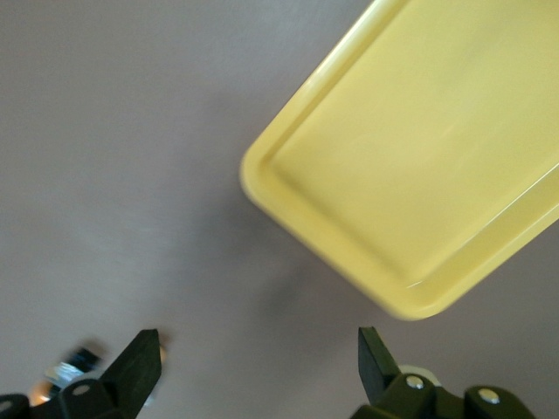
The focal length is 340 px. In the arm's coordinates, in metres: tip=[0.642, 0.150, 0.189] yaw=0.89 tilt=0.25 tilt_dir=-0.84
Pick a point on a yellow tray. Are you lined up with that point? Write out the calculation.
Yellow tray: pixel (408, 161)
Spot straight below the gripper: (274, 212)
Offset right in the image ~ 0.128 m
Offset up in the image ~ 0.041 m
Image right, in the arm's axes = (cos(yaw), sin(yaw)) = (cos(0.89), sin(0.89)) = (0.629, 0.777)
Image up, in the arm's axes = (-sin(yaw), cos(yaw)) = (-0.777, 0.629)
Move = offset right * image right + offset up * image up = 0.128 * (0.629, 0.777) + 0.041 * (-0.777, 0.629) = (0.049, 0.125) m
New position = tip + move = (0.642, 0.150) + (0.049, 0.125) = (0.691, 0.275) m
Distance to move = sqrt(0.049**2 + 0.125**2) = 0.134 m
Lined up (within 0.02 m)? 0.134 >= 0.02, so no
